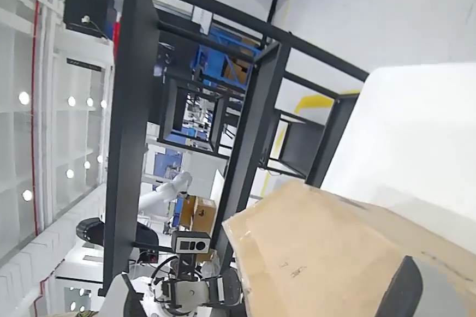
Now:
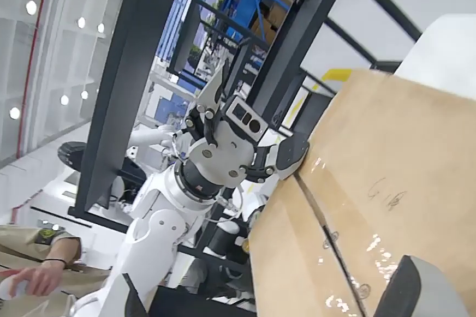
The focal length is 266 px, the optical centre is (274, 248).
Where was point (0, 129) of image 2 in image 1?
[16, 212]
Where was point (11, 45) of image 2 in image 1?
[12, 135]
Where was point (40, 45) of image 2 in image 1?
[39, 129]
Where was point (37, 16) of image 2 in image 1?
[30, 104]
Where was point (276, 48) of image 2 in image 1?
[248, 108]
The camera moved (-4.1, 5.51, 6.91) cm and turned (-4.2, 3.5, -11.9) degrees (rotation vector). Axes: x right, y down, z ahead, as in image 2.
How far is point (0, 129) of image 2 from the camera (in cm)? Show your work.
In image 1: (16, 212)
Lens distortion: too large to triangulate
Estimated depth ≈ 320.7 cm
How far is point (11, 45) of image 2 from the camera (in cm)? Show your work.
In image 1: (12, 135)
Lens distortion: too large to triangulate
Estimated depth ≈ 279.1 cm
